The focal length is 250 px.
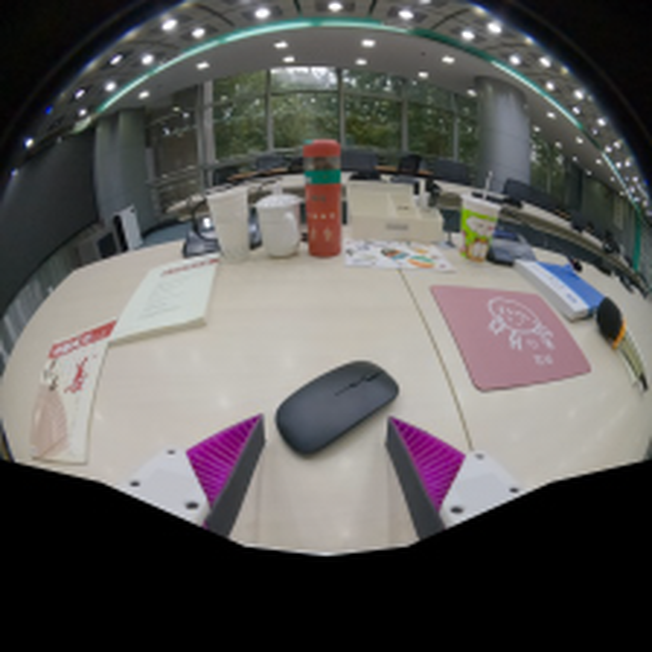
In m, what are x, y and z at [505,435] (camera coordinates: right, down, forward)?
(0.167, 0.103, 0.176)

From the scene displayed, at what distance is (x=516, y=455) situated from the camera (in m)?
0.156

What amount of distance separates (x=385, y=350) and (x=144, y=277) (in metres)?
0.537

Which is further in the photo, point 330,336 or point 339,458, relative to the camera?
point 330,336

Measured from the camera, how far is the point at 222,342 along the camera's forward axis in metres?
0.291

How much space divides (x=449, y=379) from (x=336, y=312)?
16.6 cm

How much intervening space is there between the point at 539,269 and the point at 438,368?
17.77 inches

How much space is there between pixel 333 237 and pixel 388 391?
0.325m

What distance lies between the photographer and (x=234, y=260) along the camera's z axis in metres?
0.469

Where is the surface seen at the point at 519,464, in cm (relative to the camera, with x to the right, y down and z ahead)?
(17.3, 12.5, 14.8)

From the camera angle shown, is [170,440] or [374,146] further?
[374,146]

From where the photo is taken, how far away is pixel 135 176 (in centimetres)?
305.9

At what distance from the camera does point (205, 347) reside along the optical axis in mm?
284

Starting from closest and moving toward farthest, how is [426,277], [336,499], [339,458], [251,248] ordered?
[336,499] < [339,458] < [426,277] < [251,248]

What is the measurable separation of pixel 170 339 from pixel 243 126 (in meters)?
5.308

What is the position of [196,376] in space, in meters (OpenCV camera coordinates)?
(-0.141, 0.056, 0.247)

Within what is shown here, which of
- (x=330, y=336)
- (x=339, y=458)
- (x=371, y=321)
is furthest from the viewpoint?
(x=371, y=321)

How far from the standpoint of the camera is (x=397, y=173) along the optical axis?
2389 millimetres

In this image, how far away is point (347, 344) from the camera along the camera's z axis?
0.283m

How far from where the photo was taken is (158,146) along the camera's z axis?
10.789ft

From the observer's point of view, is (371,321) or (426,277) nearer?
(371,321)

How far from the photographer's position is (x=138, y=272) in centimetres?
49.8

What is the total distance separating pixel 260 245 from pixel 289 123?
4.938 meters
